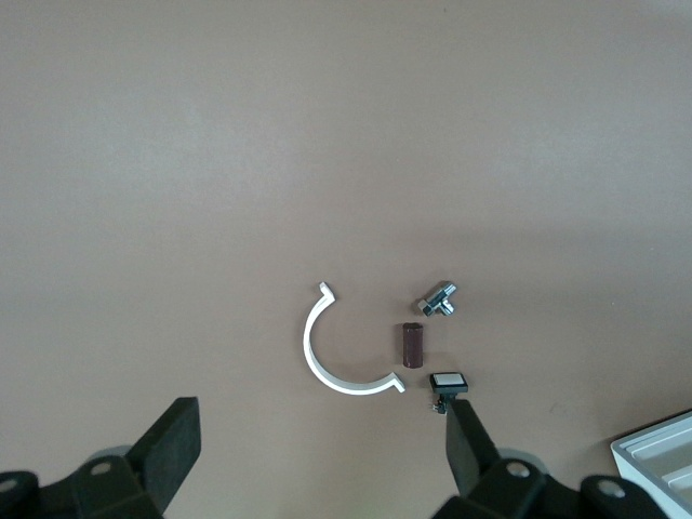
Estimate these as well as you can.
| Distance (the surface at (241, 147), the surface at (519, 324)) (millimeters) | 478 |
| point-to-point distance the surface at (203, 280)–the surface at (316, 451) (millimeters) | 317 |
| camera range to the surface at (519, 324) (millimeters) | 628 |
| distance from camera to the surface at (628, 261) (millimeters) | 615 |
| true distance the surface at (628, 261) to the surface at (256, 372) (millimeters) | 578 |
